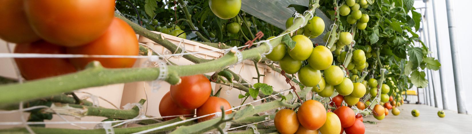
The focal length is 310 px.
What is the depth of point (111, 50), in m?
0.320
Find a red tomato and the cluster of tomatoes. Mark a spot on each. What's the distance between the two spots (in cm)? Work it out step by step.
Red tomato: at (109, 47), depth ≈ 31.9 cm
Cluster of tomatoes: at (192, 99), depth ≈ 47.2 cm
Gap across the image ≈ 9.5 cm
Depth gap = 47.2 - 31.9 = 15.3 cm
Straight-line distance = √(gap across the image² + depth gap²) = √(9.5² + 15.3²) = 18.0 cm
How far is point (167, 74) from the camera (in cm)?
33.2
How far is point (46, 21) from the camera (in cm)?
27.6
